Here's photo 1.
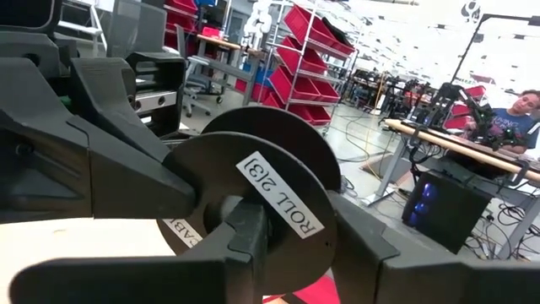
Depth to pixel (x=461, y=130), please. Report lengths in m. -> around 2.42 m
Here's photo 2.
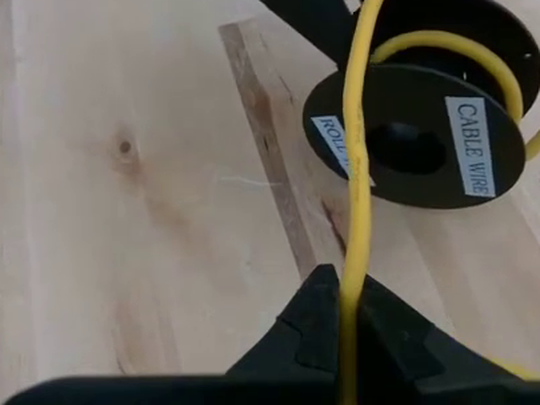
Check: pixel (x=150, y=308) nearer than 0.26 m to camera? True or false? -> true
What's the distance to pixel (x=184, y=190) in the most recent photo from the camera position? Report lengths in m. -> around 0.17 m
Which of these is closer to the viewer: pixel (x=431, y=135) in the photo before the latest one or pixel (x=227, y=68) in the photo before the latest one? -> pixel (x=431, y=135) in the photo before the latest one
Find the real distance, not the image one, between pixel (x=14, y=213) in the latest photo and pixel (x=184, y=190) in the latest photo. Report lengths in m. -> around 0.06 m
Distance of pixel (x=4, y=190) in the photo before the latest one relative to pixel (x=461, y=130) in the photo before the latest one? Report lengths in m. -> around 2.94 m
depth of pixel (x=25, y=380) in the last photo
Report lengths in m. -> around 0.14 m
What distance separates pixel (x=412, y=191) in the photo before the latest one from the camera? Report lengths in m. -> around 2.31 m
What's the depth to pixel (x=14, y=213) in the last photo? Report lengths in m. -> around 0.17 m
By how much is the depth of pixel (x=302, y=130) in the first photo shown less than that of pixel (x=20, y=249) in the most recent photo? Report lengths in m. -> 0.06 m
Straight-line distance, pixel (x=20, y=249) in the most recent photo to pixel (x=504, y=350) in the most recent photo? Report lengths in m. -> around 0.17 m
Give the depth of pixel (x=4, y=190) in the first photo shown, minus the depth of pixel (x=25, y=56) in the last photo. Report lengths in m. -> -0.12 m
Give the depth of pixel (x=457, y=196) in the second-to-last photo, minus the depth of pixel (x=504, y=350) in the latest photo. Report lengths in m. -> 1.89 m
